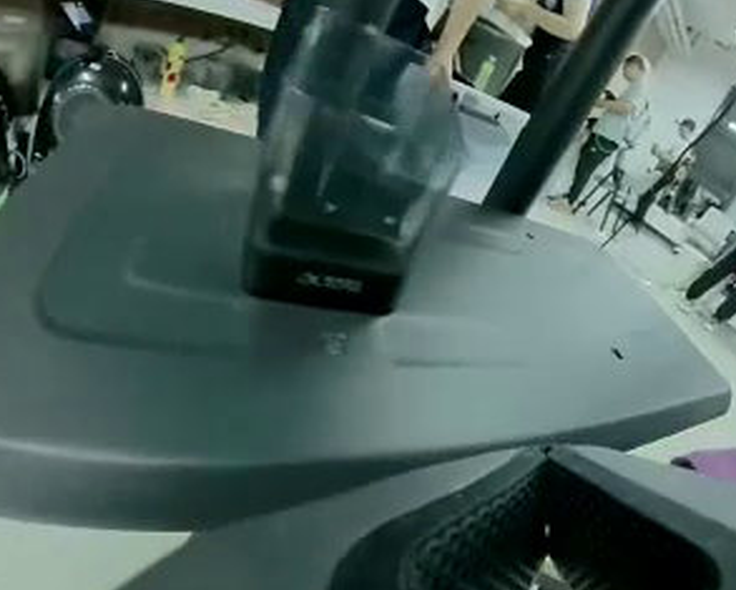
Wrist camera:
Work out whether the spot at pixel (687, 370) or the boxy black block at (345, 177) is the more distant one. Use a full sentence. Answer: Of the spot at pixel (687, 370) and the boxy black block at (345, 177), the one farther from the camera is the spot at pixel (687, 370).
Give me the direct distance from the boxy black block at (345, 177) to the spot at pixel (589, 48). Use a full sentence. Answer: The distance from the boxy black block at (345, 177) to the spot at pixel (589, 48) is 28.8 cm.
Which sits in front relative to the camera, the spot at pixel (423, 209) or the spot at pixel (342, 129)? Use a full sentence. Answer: Depth-wise, of the spot at pixel (423, 209) and the spot at pixel (342, 129), the nearer is the spot at pixel (342, 129).
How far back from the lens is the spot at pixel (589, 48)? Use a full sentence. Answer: In this image, the depth of the spot at pixel (589, 48) is roughly 25.6 cm.
